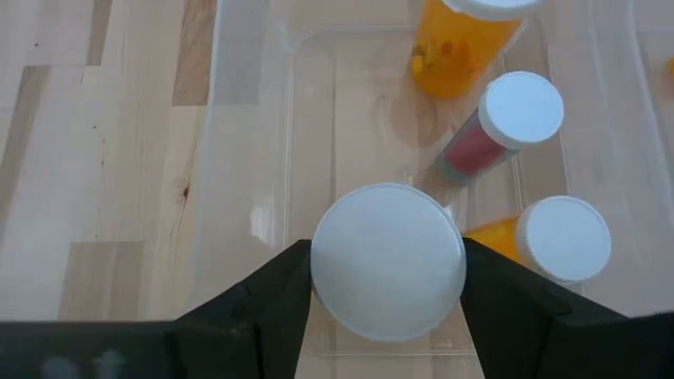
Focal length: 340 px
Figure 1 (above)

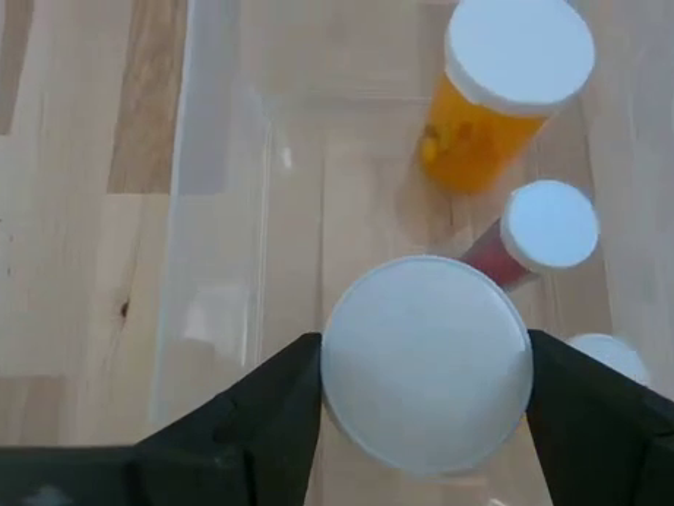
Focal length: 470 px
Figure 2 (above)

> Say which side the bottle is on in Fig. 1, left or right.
right
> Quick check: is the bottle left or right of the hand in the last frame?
right
